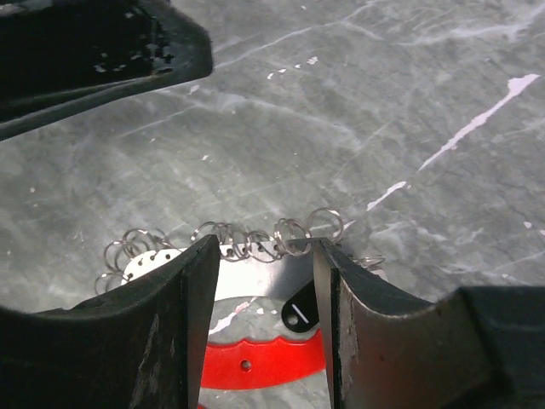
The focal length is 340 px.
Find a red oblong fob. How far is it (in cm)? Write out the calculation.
Pixel: (256, 362)
Edge pixels: (259, 340), (264, 388)
Span in the image = sqrt((264 - 259)^2 + (388 - 340)^2) = 48 px
Physical span: about 2.8 cm
Depth = focal length * physical span / span in the image = 340 * 2.8 / 48 = 19.8 cm
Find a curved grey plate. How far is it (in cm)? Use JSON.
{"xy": [256, 281], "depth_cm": 21.2}
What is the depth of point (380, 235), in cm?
21.2
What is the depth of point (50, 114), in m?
0.083
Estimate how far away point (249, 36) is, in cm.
22.9
